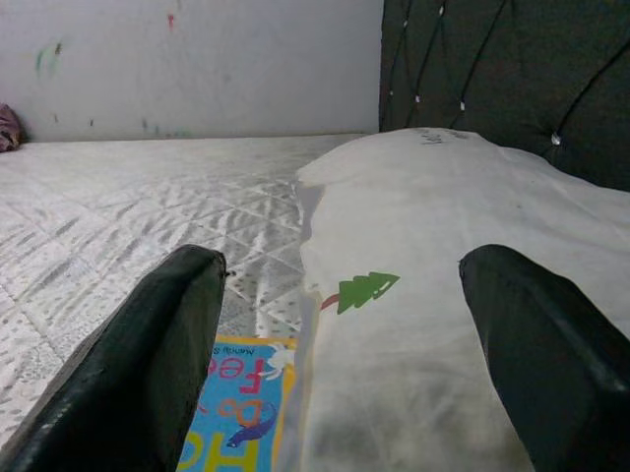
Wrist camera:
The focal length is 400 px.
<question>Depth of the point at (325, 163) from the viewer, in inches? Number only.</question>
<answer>24</answer>
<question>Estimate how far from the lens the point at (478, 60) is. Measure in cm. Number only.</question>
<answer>66</answer>
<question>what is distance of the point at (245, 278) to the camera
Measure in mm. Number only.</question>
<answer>530</answer>
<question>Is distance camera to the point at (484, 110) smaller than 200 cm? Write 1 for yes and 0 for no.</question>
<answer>1</answer>
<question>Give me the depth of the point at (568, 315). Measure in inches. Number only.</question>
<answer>3</answer>
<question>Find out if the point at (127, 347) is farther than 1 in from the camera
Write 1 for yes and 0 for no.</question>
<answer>1</answer>
